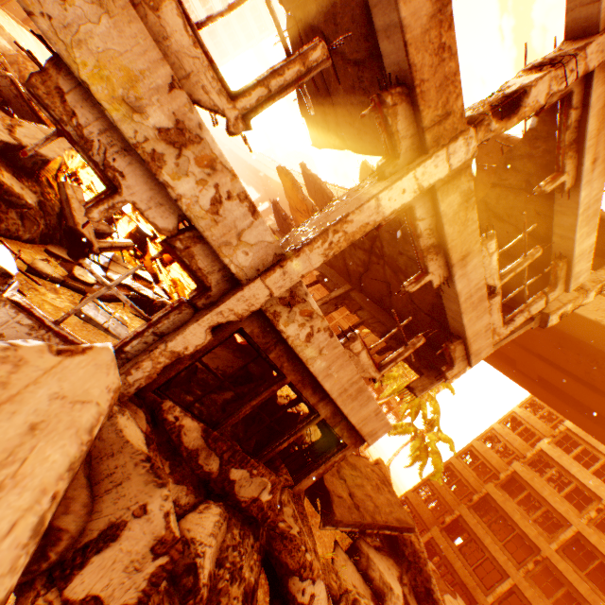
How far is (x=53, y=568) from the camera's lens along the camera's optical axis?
256cm

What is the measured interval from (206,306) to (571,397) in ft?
90.5

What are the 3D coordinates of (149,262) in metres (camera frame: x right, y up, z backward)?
(-4.54, 1.20, -9.00)

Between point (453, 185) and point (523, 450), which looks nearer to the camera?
point (453, 185)

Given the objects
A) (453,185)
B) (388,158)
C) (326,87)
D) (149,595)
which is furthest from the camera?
(326,87)

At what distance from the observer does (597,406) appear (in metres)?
18.6

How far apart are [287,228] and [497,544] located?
94.4 ft

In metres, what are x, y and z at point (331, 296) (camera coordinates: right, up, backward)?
(1.09, 0.23, -11.48)

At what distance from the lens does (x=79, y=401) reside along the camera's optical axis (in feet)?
8.14

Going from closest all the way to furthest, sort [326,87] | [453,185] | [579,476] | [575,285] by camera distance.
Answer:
[453,185], [326,87], [575,285], [579,476]

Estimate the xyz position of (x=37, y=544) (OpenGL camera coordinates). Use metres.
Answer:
(-1.81, -1.65, -2.06)

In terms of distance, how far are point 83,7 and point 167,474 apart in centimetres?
486

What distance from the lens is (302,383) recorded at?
530 cm

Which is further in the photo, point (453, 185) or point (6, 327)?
point (453, 185)

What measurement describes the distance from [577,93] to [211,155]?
5.69 metres

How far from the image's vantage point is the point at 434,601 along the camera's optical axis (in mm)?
9383

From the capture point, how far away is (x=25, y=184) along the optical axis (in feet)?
19.3

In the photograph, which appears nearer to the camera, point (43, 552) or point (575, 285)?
point (43, 552)

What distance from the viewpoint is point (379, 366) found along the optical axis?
6008 mm

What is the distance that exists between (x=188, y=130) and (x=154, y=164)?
0.45m

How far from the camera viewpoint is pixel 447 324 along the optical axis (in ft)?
23.5

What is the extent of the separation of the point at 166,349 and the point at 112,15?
3161 millimetres

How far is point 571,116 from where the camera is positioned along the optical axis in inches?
191
